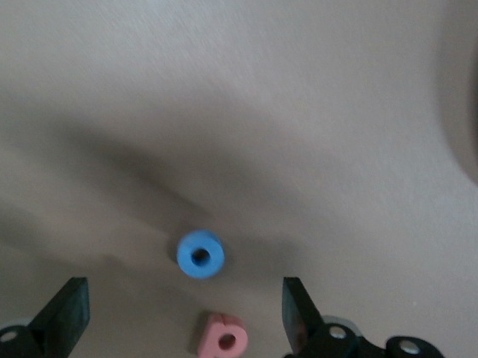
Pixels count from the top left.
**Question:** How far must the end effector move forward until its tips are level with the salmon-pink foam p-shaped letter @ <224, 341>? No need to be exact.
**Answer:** 3 centimeters

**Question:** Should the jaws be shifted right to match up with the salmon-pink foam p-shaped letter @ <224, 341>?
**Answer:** yep

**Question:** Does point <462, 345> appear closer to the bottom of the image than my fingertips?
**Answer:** yep

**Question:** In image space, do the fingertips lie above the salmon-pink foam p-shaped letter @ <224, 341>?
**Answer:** yep

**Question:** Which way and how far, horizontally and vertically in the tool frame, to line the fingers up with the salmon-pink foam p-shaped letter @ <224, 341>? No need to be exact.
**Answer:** right: 2 centimeters / down: 5 centimeters

